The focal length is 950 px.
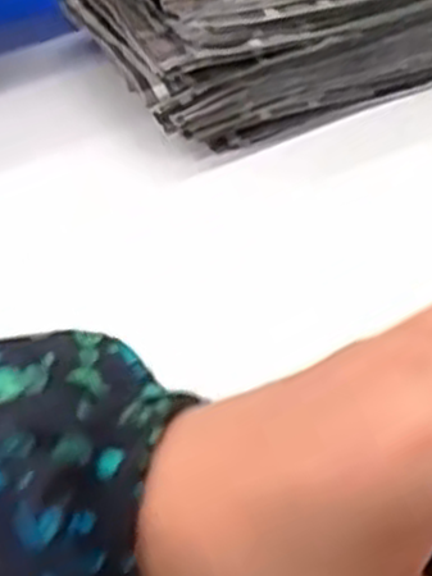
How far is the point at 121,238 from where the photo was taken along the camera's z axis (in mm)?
516

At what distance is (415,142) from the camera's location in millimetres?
498

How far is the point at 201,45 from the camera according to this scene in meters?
0.469

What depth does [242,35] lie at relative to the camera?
47.3cm

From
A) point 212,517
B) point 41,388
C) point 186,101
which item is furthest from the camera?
point 186,101

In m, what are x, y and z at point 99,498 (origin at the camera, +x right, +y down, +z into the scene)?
(-0.029, 0.053, 0.241)

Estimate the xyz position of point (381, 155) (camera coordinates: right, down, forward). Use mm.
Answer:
(87, -70, 497)

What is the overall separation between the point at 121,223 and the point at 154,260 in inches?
1.04

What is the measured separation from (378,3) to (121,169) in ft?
0.520

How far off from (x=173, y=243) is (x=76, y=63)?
14.2cm

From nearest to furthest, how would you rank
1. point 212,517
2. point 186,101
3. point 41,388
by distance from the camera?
1. point 212,517
2. point 41,388
3. point 186,101

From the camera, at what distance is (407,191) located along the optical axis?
50.6 centimetres

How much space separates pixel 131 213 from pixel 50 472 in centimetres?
28.4

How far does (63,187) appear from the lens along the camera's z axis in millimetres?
510

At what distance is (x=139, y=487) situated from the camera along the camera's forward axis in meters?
0.242

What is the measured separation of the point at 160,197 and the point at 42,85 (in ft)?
0.394

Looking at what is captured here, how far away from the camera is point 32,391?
252 mm

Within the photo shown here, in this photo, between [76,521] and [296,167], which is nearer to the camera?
[76,521]

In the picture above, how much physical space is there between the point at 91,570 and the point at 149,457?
0.031m

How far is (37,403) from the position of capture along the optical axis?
24.9cm

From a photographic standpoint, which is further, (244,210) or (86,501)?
(244,210)

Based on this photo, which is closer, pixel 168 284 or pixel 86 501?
pixel 86 501

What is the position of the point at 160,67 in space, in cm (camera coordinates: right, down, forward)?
(-2.6, -10.7, 47.7)
